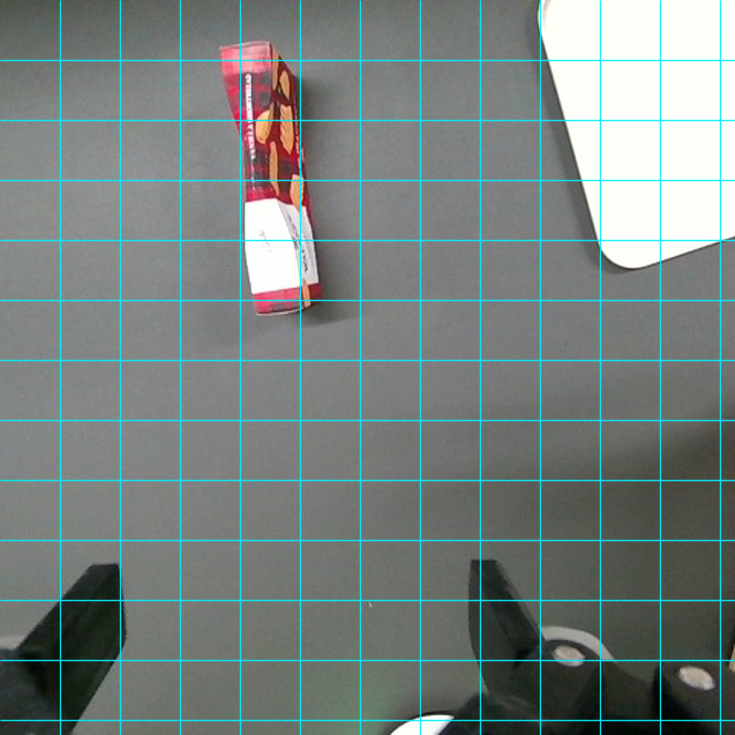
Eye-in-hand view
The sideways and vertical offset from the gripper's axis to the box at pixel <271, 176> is 1.5 inches to the left and 6.3 inches up.
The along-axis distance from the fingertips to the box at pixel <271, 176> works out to 14.1 inches.
